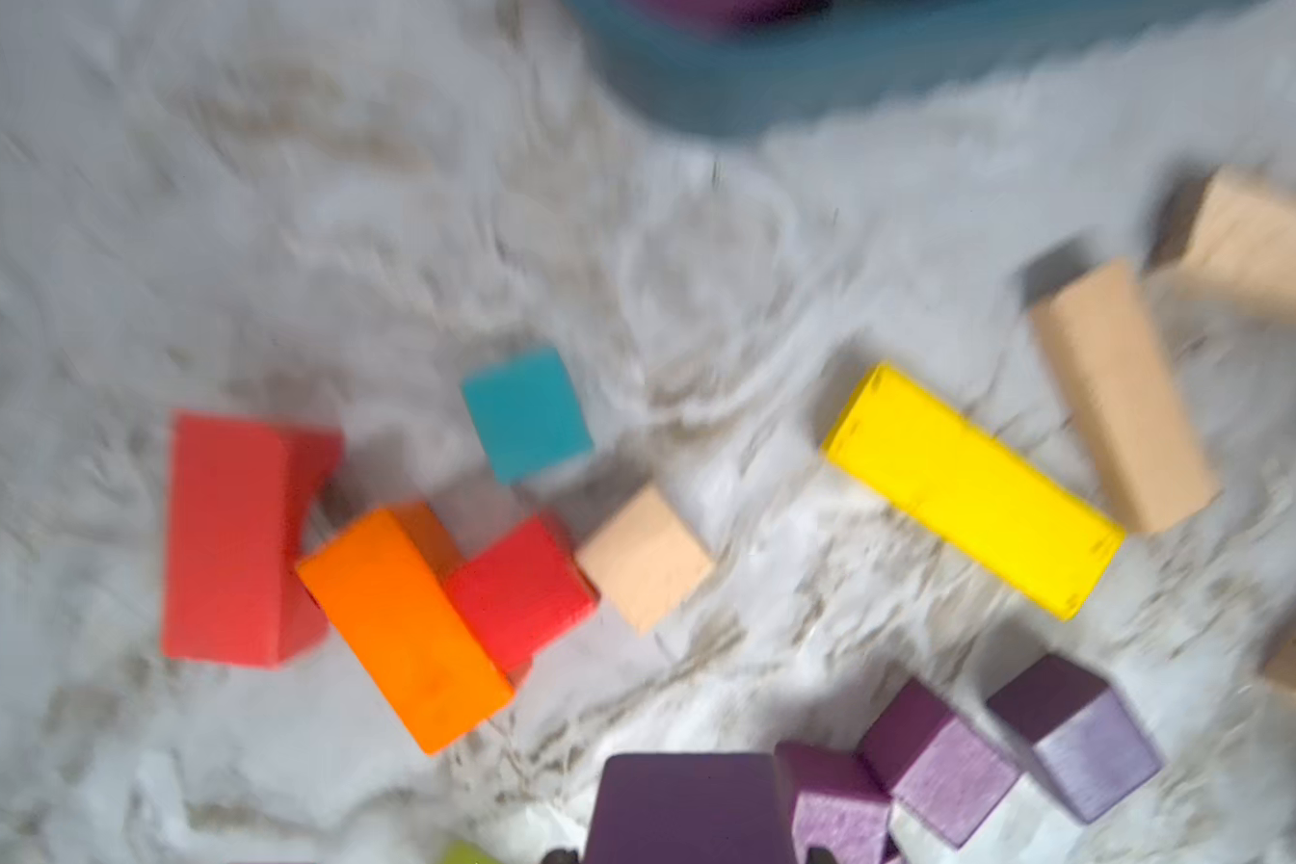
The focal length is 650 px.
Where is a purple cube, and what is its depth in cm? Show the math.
Location: (938, 768)
Edge pixels: (902, 803), (967, 725)
Span in pixels = √((967 - 902)² + (803 - 725)²) = 102 px
Physical span ≈ 2.6 cm
Distance from the camera = focal length × physical span / span in pixels = 650 × 2.6 / 102 = 16.6 cm
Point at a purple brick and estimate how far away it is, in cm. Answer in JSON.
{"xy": [835, 799], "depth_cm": 17.8}
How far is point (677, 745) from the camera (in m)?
0.20
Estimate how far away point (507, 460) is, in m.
0.17
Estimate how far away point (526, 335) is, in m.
0.18
